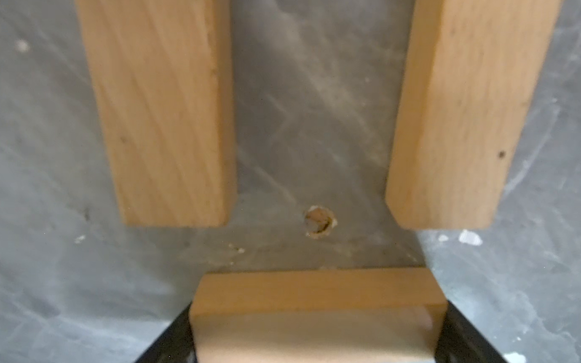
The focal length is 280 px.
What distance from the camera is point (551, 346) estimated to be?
117mm

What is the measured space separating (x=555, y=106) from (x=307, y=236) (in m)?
0.081

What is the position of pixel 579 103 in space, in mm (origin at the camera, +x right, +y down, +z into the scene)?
(83, -21, 73)

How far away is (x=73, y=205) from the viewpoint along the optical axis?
3.45 inches

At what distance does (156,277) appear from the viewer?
9.9cm

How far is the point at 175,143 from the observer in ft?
0.207

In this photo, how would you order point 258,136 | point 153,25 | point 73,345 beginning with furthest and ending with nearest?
point 73,345 → point 258,136 → point 153,25

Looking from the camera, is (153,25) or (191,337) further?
(191,337)

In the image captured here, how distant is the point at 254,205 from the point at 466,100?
0.061 metres

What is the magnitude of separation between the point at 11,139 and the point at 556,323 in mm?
195

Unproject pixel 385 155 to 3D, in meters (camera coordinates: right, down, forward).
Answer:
(0.028, -0.007, 0.079)

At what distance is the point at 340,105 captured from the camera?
0.074m

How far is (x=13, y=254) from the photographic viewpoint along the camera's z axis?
95mm

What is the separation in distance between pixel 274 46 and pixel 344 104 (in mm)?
23

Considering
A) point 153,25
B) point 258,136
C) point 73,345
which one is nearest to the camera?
point 153,25

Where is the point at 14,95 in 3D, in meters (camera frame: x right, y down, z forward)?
(-0.068, -0.020, 0.074)

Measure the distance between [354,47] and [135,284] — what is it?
0.097 metres

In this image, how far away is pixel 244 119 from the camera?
75 mm

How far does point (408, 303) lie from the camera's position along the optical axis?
0.269ft

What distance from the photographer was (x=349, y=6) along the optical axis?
64 mm

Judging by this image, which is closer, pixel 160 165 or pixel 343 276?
pixel 160 165

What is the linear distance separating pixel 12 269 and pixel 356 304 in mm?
106

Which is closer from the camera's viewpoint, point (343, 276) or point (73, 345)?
point (343, 276)
